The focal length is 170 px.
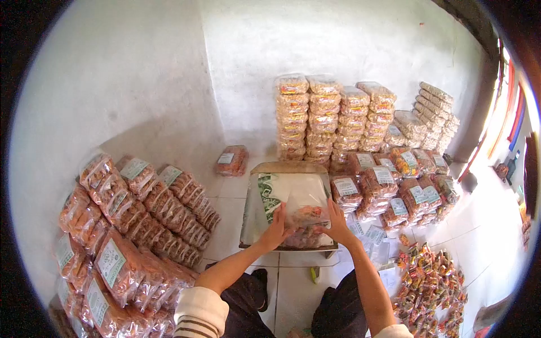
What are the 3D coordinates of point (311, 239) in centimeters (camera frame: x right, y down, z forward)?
(13.3, 22.0, 55.9)

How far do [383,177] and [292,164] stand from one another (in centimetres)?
45.0

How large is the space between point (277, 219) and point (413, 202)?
708 mm

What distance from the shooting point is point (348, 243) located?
37.3 centimetres

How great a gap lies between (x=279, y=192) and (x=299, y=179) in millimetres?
126

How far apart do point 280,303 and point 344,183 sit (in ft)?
2.066

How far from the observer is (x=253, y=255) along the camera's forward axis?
1.322 feet

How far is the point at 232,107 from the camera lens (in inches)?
41.83

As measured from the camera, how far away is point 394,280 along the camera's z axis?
1.879 ft

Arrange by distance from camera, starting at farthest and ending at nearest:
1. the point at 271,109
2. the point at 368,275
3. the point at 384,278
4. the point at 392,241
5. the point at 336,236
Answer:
the point at 271,109, the point at 392,241, the point at 384,278, the point at 336,236, the point at 368,275

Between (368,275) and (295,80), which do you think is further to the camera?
(295,80)

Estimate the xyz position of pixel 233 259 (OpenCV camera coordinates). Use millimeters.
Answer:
(-91, 194, 359)

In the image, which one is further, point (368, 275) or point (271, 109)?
point (271, 109)

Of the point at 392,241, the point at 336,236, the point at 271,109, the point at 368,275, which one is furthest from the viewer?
the point at 271,109

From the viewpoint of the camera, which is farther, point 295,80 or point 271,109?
point 271,109

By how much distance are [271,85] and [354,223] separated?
0.923m

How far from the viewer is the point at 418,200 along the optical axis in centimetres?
63.1

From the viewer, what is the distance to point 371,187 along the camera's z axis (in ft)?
2.277

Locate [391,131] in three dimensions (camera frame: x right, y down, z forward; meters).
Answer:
(0.748, -0.282, 0.882)

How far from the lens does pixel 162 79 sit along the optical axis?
57.5 centimetres

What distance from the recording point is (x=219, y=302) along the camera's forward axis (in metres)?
0.220

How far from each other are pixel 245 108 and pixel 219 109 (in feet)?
0.576

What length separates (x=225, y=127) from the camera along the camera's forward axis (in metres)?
1.156
